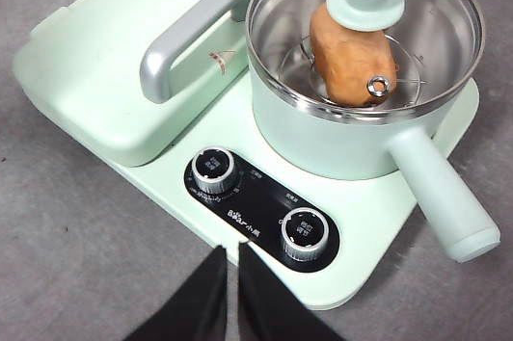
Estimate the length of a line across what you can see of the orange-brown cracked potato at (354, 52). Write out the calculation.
Real size ≈ 5.4 cm
Edge pixels: (315, 60), (389, 46)
Size in the image = √((389 − 315)² + (60 − 46)²) = 75 px
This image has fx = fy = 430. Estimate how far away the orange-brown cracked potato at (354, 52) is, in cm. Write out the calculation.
Distance from the camera = focal length × real size ÷ size in the image = 430 × 5.4 ÷ 75 = 31.0 cm
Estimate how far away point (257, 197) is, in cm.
33.7
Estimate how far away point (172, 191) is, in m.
0.346
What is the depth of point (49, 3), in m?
0.557
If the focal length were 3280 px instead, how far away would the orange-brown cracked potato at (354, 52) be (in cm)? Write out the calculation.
Distance from the camera = focal length × real size ÷ size in the image = 3280 × 5.4 ÷ 75 = 236.2 cm
